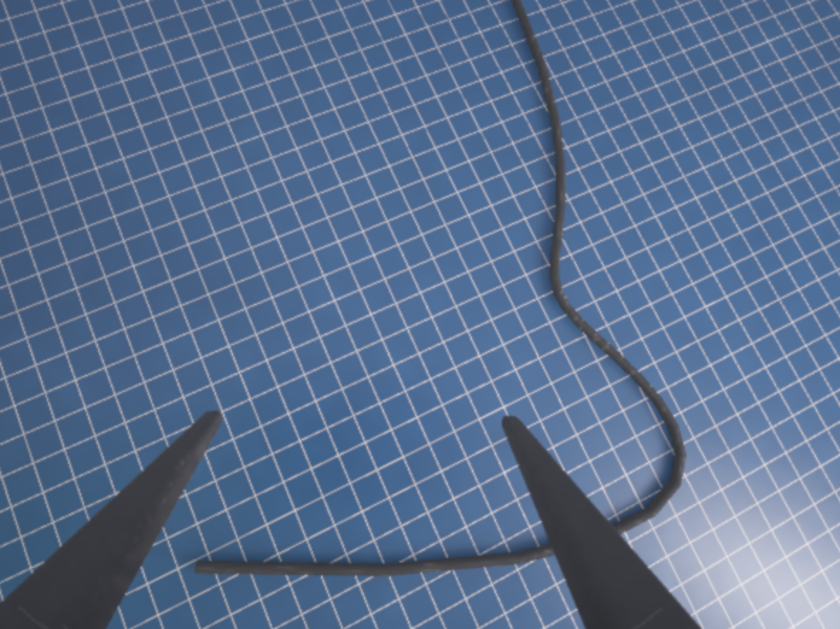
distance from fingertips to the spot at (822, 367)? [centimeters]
Measured at the fingertips, my distance to the spot at (822, 367) is 26.9 centimeters.
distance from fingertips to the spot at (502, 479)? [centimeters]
Measured at the fingertips, my distance to the spot at (502, 479) is 10.0 centimeters.
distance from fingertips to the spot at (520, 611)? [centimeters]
Measured at the fingertips, my distance to the spot at (520, 611) is 13.9 centimeters.
